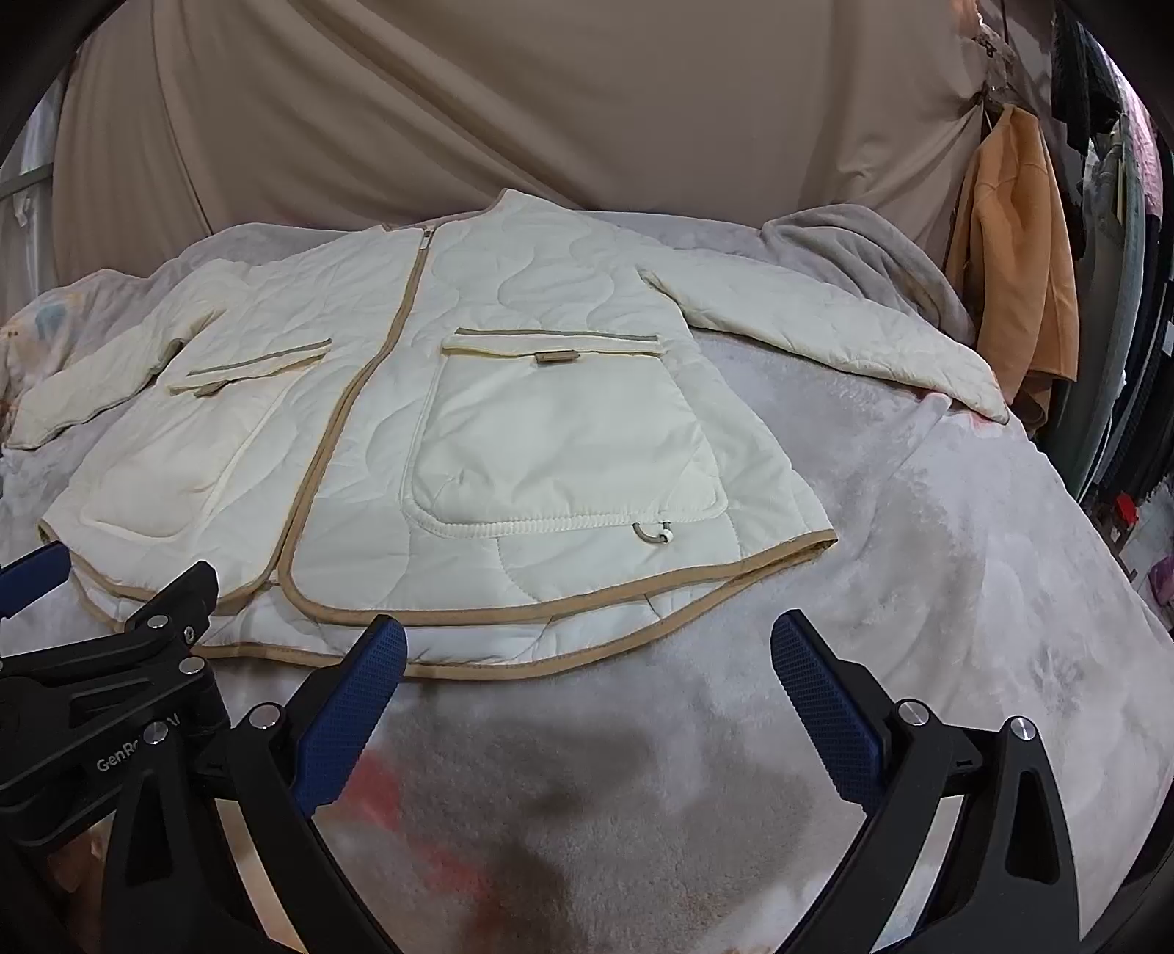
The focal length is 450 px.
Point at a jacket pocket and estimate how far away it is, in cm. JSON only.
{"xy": [540, 432], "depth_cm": 18.8}
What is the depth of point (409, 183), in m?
0.490
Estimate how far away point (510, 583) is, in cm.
14.4
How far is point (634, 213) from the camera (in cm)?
58.3
